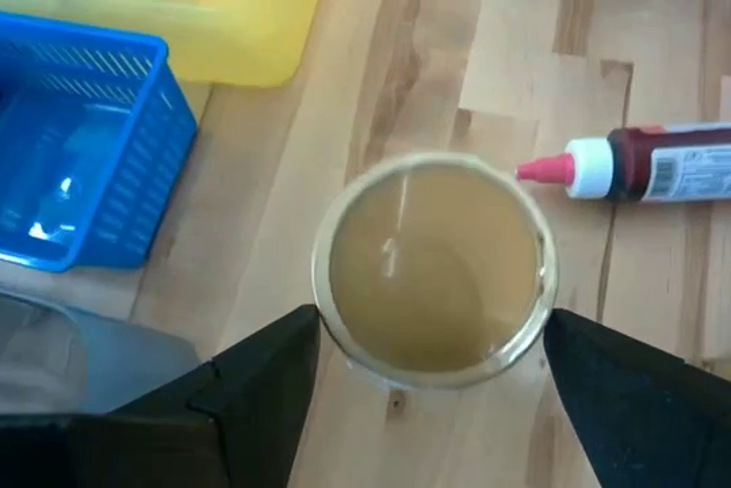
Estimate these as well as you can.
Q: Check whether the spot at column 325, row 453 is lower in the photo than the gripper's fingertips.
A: yes
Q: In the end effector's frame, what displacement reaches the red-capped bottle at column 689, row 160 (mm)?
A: 113 to the right, 28 up, 88 forward
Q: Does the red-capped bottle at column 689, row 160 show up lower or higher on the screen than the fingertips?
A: higher
